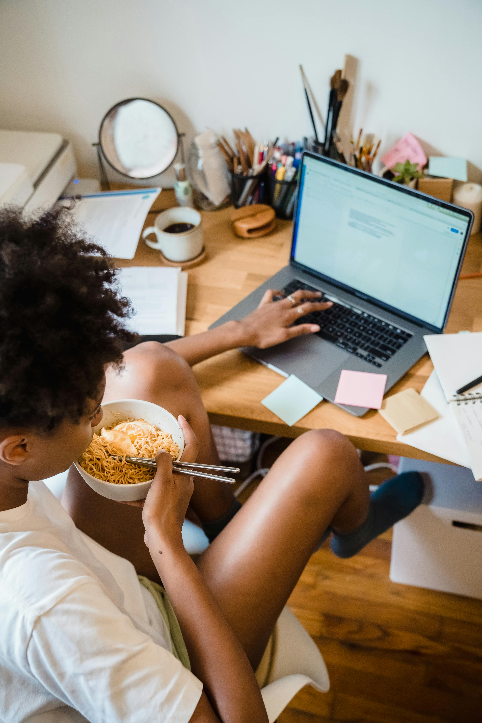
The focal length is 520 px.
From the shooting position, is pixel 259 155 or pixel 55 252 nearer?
pixel 55 252

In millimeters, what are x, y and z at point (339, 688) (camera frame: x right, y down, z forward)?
(227, 755, 1202)

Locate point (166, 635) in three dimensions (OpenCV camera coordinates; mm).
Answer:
(-110, 406, 771)

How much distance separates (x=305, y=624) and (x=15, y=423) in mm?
1034

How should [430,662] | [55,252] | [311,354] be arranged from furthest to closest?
[430,662] → [311,354] → [55,252]

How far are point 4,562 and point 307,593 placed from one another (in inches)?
38.3

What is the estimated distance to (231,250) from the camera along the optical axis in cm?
130

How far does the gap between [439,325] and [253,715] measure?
2.41 feet

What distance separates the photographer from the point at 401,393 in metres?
0.94

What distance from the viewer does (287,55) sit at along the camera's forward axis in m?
1.21

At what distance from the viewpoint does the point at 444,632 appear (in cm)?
126

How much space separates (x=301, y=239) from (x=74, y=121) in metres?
0.77

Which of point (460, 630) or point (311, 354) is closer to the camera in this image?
point (311, 354)

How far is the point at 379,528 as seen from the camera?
1.12 metres

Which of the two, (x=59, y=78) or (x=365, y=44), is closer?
(x=365, y=44)

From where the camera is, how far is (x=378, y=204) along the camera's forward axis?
99 centimetres

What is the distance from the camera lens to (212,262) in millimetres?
1271

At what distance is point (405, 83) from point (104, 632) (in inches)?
47.9

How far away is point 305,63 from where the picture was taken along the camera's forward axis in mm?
1214

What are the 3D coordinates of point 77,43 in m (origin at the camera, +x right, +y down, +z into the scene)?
(-0.41, -0.79, 1.29)

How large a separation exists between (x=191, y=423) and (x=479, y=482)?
631 mm

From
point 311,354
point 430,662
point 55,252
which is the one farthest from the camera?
point 430,662

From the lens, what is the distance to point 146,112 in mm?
1358
